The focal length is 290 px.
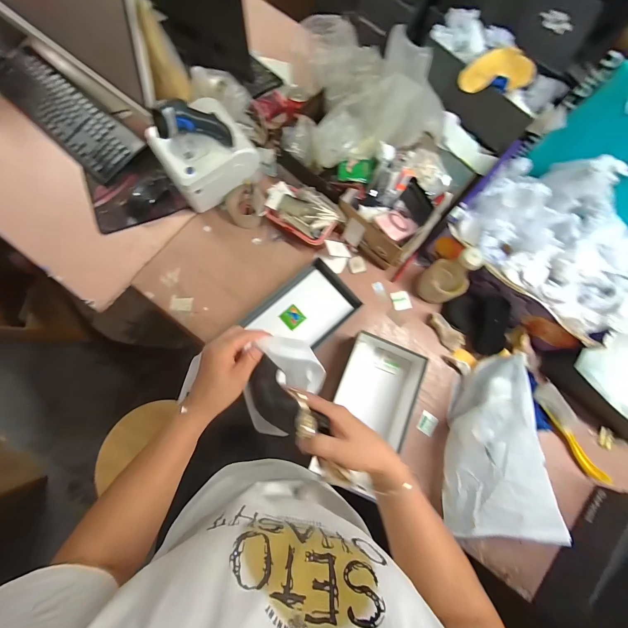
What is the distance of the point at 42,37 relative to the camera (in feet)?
2.210

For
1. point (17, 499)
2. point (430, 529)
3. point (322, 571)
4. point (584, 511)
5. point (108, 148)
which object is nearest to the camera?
point (322, 571)

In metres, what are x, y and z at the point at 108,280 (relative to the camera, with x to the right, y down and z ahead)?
(-0.485, -0.080, 0.681)

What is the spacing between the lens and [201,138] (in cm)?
63.1

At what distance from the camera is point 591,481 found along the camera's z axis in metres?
0.656

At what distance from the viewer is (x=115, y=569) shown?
0.297 meters

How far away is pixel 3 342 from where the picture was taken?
1.256 m

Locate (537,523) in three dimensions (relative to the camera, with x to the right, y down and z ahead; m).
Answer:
(0.398, 0.374, 0.514)

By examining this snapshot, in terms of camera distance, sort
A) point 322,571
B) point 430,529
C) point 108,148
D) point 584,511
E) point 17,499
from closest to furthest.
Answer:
1. point 322,571
2. point 430,529
3. point 584,511
4. point 108,148
5. point 17,499

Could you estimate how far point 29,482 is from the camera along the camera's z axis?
3.509ft

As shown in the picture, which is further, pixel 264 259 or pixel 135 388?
pixel 135 388

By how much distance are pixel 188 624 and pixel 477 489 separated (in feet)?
1.783

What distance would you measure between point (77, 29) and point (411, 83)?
0.708 meters

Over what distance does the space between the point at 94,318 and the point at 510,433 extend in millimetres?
1309

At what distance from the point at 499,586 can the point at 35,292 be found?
5.615 ft

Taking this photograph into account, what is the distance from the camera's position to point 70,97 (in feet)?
2.458

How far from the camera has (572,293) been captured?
59.6cm

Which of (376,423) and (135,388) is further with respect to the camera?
(135,388)

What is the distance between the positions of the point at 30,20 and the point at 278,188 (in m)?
0.663

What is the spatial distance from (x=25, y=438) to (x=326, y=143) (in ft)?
5.045

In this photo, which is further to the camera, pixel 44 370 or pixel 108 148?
pixel 44 370

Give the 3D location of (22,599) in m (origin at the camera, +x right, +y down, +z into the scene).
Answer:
(-0.239, 0.233, 0.236)

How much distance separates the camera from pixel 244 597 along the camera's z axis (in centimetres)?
21.7
